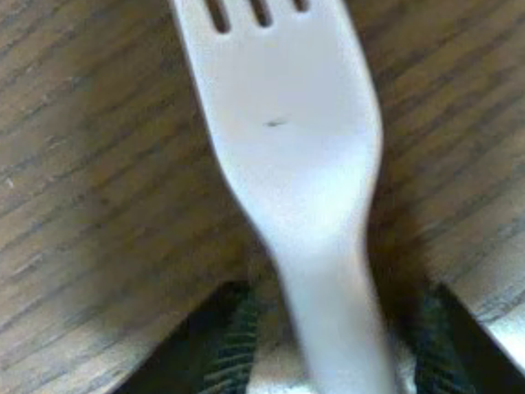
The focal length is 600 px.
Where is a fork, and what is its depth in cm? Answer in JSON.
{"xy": [276, 66], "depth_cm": 8.2}
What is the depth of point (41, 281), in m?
0.098
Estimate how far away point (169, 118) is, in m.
0.094
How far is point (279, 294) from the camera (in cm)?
9.7
